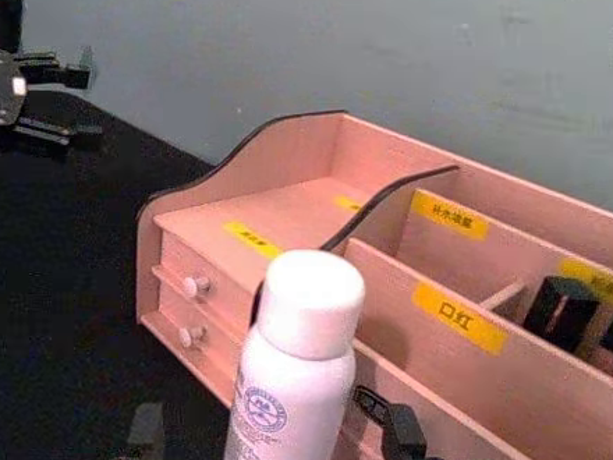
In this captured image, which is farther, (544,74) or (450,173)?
(544,74)

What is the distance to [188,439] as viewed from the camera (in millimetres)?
299

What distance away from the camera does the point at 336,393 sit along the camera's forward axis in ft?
0.65

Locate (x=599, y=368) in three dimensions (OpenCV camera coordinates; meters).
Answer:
(0.132, 0.063, 0.259)

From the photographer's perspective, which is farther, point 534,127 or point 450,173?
point 534,127

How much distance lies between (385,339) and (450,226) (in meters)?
0.08

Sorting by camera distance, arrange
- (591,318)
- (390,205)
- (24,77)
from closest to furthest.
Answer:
(591,318) → (390,205) → (24,77)

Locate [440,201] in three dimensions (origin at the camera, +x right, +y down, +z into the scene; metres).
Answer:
(0.080, -0.017, 0.339)

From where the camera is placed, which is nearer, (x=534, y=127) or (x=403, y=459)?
(x=403, y=459)

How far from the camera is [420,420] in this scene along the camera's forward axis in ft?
0.77

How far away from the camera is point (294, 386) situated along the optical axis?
0.19 metres

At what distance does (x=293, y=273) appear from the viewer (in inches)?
7.50

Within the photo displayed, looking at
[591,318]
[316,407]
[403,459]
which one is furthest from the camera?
[591,318]

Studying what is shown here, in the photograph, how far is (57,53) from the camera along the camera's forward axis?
0.88 meters

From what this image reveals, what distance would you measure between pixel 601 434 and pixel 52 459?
0.26 m

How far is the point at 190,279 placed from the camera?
12.63 inches

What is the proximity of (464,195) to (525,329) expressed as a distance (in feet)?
0.41

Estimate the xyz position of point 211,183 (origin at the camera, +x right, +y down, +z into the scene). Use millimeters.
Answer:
(-65, -32, 371)

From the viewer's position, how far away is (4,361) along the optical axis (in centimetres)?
32.1

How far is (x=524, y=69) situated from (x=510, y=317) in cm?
21.2

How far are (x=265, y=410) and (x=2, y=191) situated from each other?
0.45 m

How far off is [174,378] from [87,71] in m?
0.26

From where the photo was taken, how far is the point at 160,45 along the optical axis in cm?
70.3
